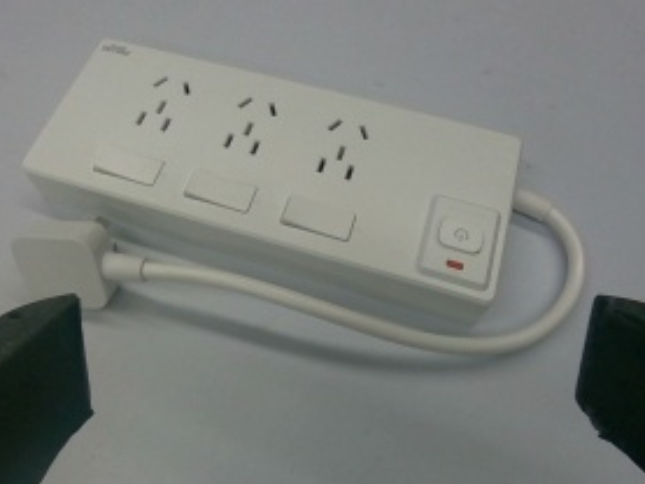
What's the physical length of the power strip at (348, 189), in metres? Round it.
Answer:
0.21
